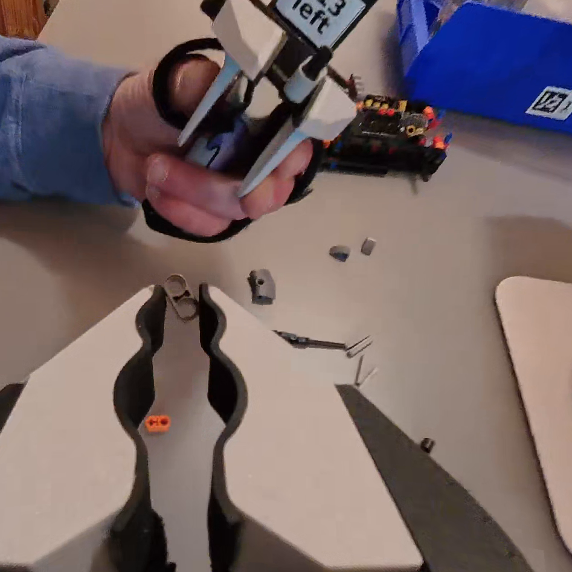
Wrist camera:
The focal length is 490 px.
In the real scene, the part-built lego model at pixel column 387, row 133 and the blue bin at pixel column 531, row 70 are separated by 16 cm, point to point.
Looking through the camera, the grey table at pixel column 4, row 321 is about 30 cm away.
In this image, the depth of the small grey lego connector at pixel column 181, row 295 is roughly 33 cm.
The distance between the lens and the part-built lego model at pixel column 387, row 133 is 48 cm.
The distance from the spot at column 209, row 44 to the small grey lego connector at pixel column 181, row 295 is 16 cm.
